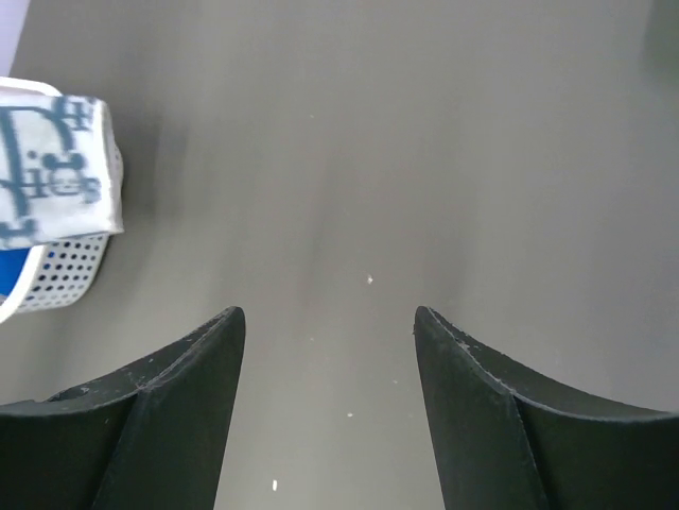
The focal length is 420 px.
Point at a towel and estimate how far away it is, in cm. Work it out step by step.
Position in the image: (59, 158)
Edge pixels: (61, 96), (61, 239)
Span in the image = 239 - 96 = 143 px
Real span ~ 11.5 cm
Distance = focal length * real span / span in the image = 420 * 11.5 / 143 = 33.8 cm
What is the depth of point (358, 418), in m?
0.319
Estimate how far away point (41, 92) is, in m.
0.387
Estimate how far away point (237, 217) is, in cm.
38.9
